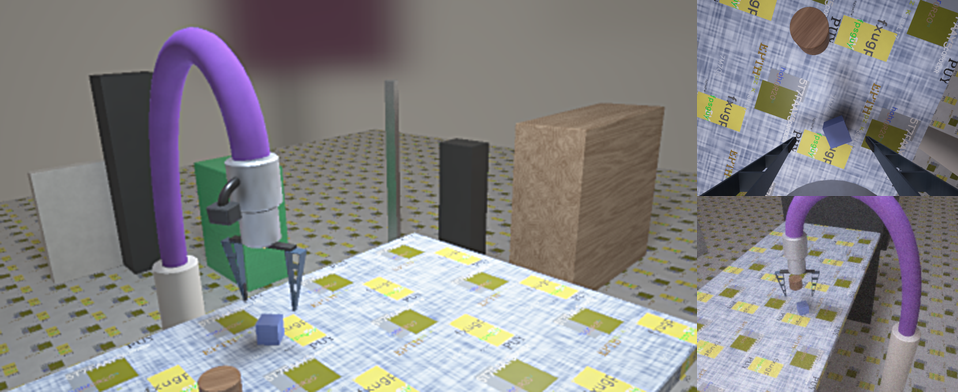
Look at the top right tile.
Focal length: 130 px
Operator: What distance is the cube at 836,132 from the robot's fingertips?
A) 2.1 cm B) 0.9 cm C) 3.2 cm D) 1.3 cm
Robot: C)
